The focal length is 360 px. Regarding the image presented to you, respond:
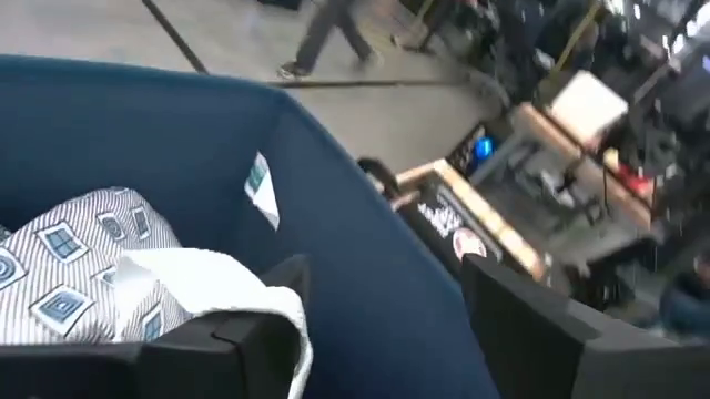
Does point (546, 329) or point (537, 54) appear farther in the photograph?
point (537, 54)

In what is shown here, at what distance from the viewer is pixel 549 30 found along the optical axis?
141.00 inches

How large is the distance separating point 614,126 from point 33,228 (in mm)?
2192

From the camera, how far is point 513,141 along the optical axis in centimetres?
187.3

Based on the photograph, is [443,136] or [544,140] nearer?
[544,140]

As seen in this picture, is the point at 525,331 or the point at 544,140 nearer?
the point at 525,331

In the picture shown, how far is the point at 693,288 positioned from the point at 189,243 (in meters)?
2.320

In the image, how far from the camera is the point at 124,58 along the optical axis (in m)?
1.864

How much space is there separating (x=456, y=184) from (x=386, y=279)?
678mm

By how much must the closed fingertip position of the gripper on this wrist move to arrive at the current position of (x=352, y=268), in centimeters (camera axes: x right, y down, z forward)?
(-1.3, 2.2, 11.6)

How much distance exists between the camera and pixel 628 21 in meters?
3.170

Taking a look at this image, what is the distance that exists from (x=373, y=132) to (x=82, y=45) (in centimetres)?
173.1

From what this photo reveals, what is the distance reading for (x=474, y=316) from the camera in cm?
9.6

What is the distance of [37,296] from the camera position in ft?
0.501

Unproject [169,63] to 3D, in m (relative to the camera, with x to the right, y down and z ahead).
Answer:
(-1.060, -0.788, 2.005)

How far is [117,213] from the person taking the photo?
203 mm

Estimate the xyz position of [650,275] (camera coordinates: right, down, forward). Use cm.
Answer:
(46.6, 11.4, 56.5)

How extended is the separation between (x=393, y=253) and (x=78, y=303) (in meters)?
0.155

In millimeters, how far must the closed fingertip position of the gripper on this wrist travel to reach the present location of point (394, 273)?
100

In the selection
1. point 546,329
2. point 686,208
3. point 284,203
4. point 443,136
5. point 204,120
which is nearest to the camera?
point 546,329

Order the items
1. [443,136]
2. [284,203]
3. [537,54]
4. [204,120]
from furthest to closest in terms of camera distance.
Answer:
[537,54] → [443,136] → [284,203] → [204,120]

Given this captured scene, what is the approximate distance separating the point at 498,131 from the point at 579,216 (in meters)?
1.005

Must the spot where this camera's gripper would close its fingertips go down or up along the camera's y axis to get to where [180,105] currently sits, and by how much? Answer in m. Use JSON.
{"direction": "up", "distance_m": 0.075}

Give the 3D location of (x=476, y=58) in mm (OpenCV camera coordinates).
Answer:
(1407, -1721, 4226)

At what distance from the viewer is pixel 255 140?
252 millimetres

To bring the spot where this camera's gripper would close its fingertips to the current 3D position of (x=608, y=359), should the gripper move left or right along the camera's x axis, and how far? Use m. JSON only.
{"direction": "right", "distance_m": 0.027}

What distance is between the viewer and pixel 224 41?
2.426 meters
